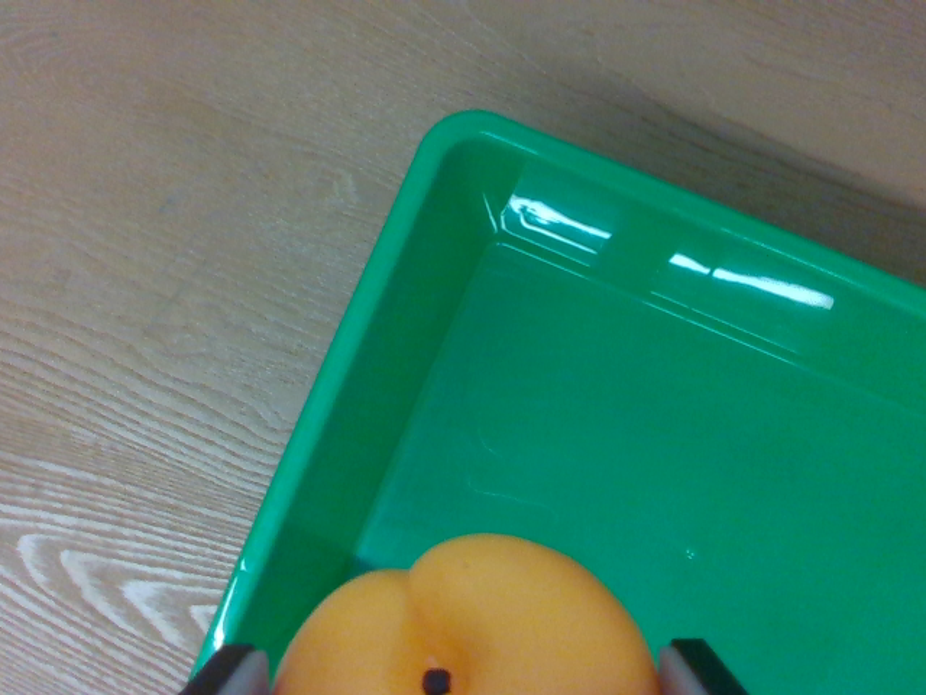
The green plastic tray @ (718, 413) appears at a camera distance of 48.5 cm.
